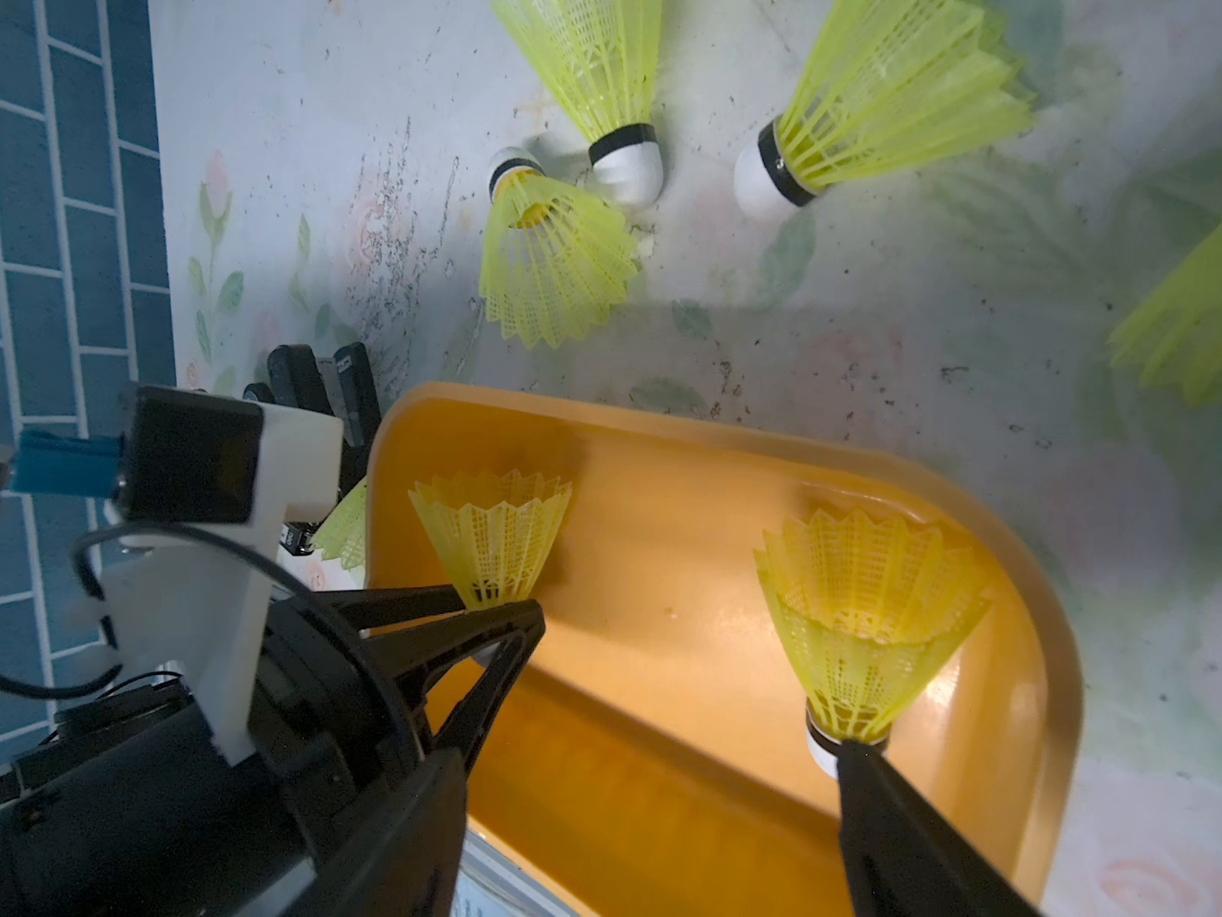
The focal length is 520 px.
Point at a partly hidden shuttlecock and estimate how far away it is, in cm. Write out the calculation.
Position in the image: (560, 265)
Endpoints: (484, 243), (631, 258)
Span in pixels = sqrt((631 - 484)^2 + (258 - 243)^2) = 148 px
True span ≈ 5.8 cm
Depth = focal length * true span / span in pixels = 520 * 5.8 / 148 = 20.4 cm
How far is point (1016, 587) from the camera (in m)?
0.106
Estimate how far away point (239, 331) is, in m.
0.412
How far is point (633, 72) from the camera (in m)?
0.187
